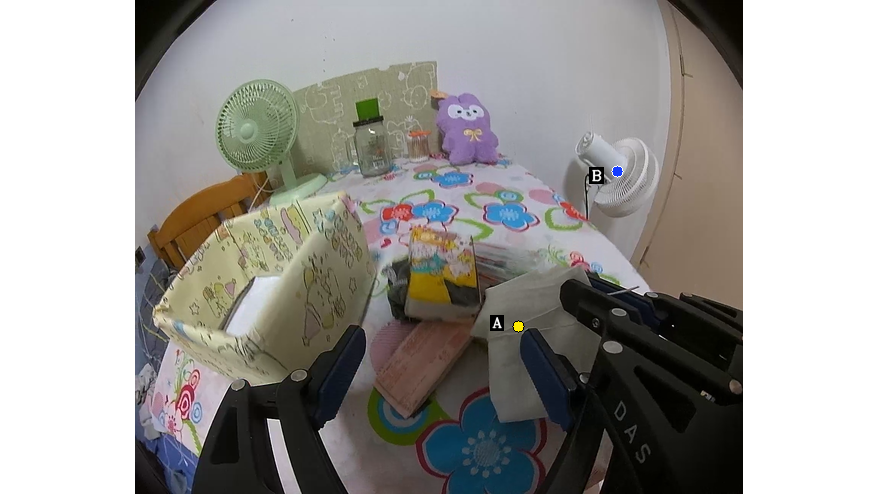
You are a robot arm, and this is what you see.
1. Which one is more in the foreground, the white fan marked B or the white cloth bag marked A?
It's the white cloth bag.
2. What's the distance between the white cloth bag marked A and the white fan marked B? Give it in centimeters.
It's about 69.1 centimeters.
